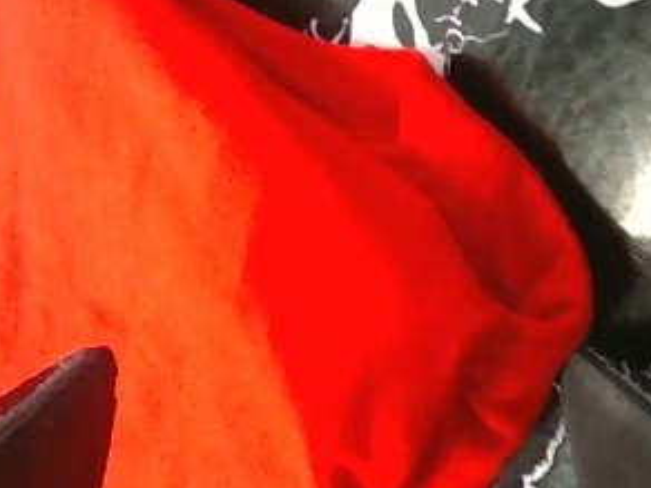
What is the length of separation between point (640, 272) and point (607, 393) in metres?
0.02

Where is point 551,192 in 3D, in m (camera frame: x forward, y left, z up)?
(0.151, -0.039, 0.009)

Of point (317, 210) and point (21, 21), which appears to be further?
point (21, 21)

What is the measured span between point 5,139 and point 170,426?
0.10m

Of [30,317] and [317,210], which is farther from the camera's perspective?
[30,317]

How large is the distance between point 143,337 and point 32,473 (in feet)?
0.29

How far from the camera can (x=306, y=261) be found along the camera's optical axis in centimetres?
15.2

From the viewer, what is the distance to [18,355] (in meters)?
0.24

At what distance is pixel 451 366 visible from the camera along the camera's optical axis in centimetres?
13.9

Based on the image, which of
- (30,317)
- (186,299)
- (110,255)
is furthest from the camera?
(30,317)

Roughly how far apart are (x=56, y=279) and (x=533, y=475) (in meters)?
0.13

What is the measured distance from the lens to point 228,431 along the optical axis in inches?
6.99

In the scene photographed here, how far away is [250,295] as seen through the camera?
6.43 inches

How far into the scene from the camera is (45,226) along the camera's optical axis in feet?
0.74

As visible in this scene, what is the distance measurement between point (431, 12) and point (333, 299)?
0.193 ft

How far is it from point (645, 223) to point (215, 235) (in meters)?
0.08

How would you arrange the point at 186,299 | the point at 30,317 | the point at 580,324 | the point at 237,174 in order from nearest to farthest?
the point at 580,324, the point at 237,174, the point at 186,299, the point at 30,317

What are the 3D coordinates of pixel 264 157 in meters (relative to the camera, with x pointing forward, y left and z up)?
(0.158, 0.011, 0.016)

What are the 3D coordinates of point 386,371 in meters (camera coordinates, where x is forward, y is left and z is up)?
(0.143, -0.010, -0.021)

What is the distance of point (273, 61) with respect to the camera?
0.18m

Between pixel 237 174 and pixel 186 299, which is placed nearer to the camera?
pixel 237 174

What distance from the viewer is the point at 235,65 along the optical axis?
0.17 meters

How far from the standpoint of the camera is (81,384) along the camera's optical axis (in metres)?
0.13
